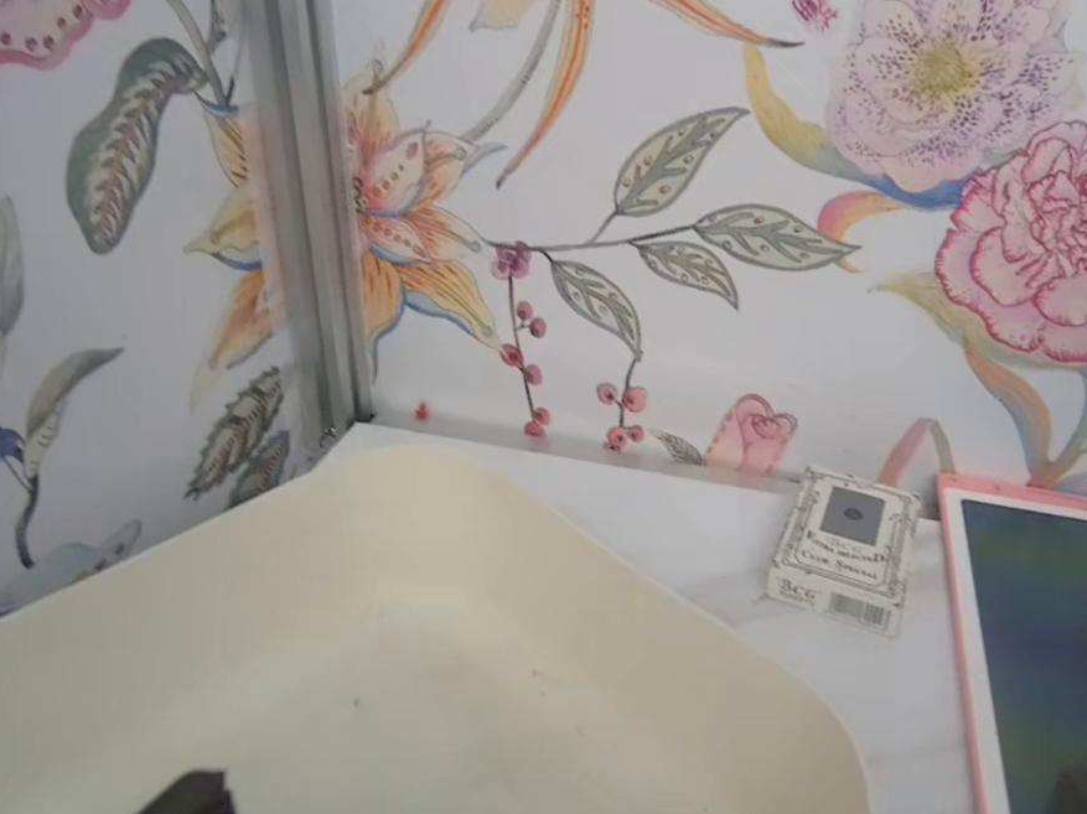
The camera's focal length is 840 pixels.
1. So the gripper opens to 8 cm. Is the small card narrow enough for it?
yep
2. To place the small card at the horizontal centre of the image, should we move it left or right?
left
